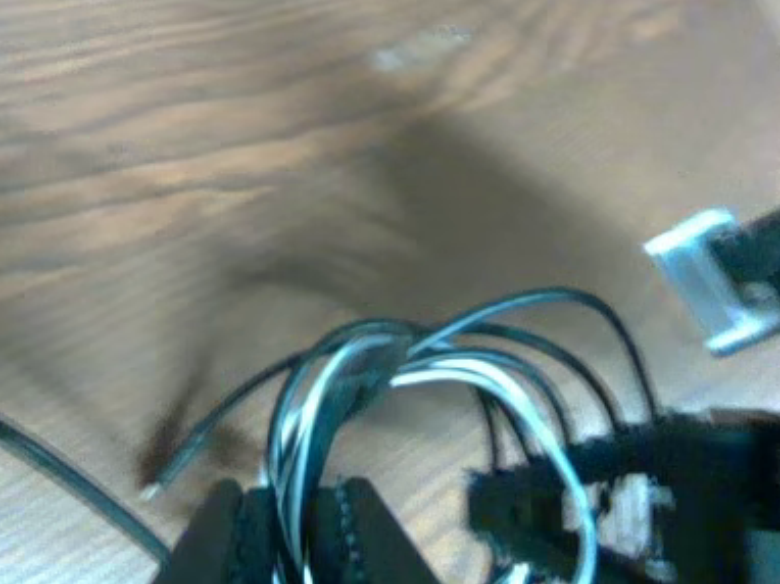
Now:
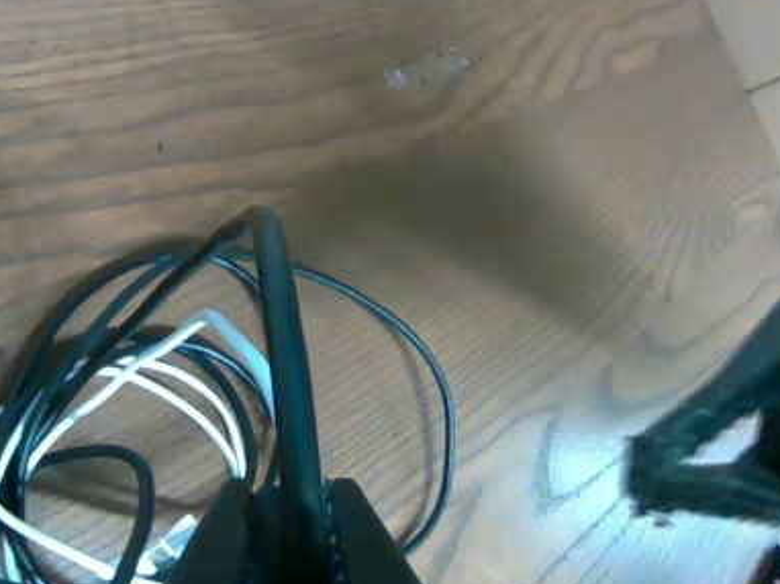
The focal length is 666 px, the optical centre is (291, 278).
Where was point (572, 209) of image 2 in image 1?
[590, 190]
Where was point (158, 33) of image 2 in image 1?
[111, 26]
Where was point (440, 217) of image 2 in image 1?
[438, 207]
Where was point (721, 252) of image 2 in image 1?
hidden
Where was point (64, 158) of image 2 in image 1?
[6, 166]
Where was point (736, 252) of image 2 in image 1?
hidden
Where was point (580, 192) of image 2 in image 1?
[599, 172]
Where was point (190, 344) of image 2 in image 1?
moved
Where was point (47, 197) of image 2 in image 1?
out of view
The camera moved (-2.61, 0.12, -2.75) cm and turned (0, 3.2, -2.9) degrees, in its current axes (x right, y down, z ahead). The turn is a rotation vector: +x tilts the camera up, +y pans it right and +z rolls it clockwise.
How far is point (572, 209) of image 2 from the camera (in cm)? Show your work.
Same point in image 1: (590, 190)
Lens distortion: small
Without the rotation = (590, 190) rotated by (0, -3.2, 2.9) degrees = (550, 206)
Shift in x = 550 − 572 = -22 px
Pixels from centre = 550 − 291 = 259 px
Depth = (focal length × move right − pixels from centre × move ahead) ÷ shift = (666 × (-2.61) − 259 × (-2.75)) ÷ (-22) = (-1738.26 − (-712.25)) ÷ (-22) = -1026.01 ÷ (-22) = 46.6 cm
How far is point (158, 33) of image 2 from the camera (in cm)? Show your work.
Same point in image 1: (111, 26)
Lens distortion: small
Without the rotation = (111, 26) rotated by (0, -3.2, 2.9) degrees = (84, 12)
Shift in x = 84 − 158 = -74 px
Pixels from centre = 84 − 291 = -207 px
Depth = (focal length × move right − pixels from centre × move ahead) ÷ shift = (666 × (-2.61) − (-207) × (-2.75)) ÷ (-74) = (-1738.26 − 569.25) ÷ (-74) = -2307.51 ÷ (-74) = 31.2 cm
